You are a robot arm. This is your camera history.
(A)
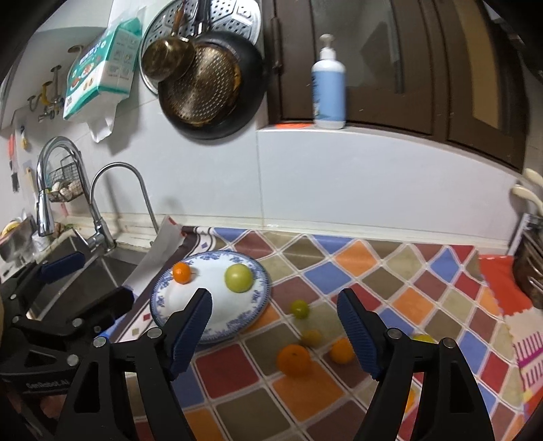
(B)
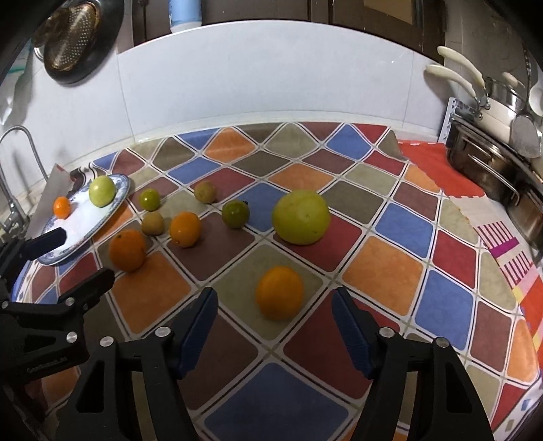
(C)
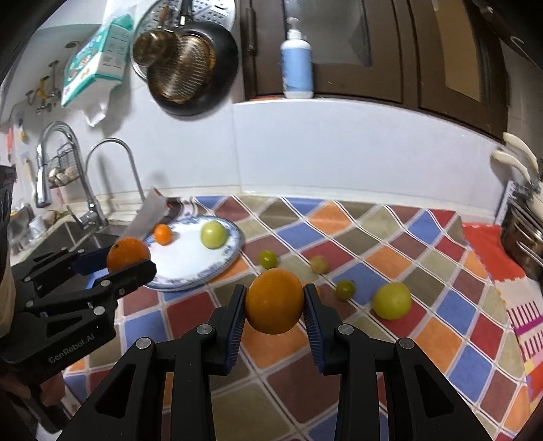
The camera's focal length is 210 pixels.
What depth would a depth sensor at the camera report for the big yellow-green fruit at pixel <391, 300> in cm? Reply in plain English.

Somewhere near 20.7 cm.

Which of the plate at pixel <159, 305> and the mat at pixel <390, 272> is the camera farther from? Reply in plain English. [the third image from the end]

The mat is farther.

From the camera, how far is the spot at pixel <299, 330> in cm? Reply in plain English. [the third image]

The camera is 22.7 cm from the spot at pixel <299, 330>.

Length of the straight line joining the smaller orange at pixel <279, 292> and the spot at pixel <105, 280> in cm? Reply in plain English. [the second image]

It comes to 12.4 cm.

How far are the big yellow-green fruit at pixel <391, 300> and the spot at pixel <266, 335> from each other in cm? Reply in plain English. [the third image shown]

My estimate is 15.2 cm.

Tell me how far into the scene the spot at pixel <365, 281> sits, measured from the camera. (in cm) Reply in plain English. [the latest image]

Somewhere near 28.4 cm.

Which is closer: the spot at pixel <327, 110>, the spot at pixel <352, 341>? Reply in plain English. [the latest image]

The spot at pixel <352, 341>, I think.

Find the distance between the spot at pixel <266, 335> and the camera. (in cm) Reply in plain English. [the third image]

I'd say 22.4 cm.

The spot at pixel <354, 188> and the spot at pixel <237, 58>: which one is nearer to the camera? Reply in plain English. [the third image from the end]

The spot at pixel <237, 58>, I think.

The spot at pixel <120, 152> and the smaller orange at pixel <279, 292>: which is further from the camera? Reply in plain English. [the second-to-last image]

It's the spot at pixel <120, 152>.

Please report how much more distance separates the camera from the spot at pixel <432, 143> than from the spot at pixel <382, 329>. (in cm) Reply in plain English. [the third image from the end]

It's 22.7 cm deeper.

